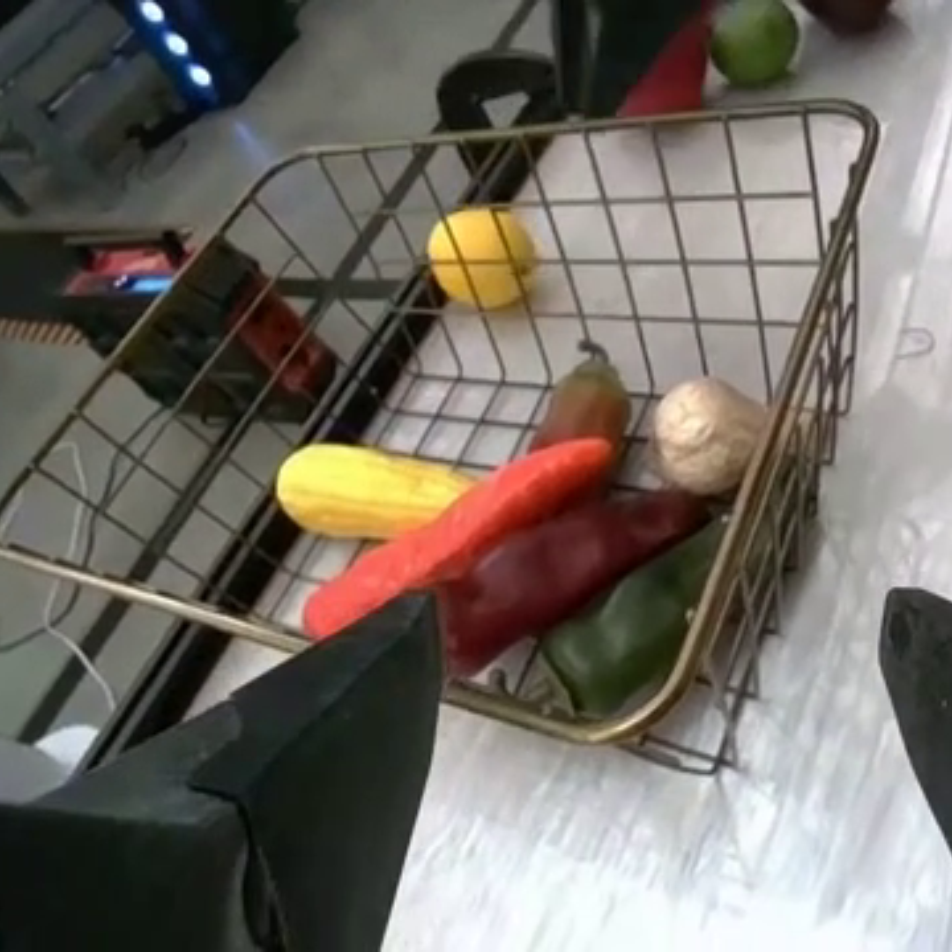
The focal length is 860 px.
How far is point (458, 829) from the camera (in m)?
0.315
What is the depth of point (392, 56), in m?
2.970
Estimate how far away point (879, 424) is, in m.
0.350
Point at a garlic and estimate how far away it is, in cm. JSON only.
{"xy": [704, 432], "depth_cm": 32.5}
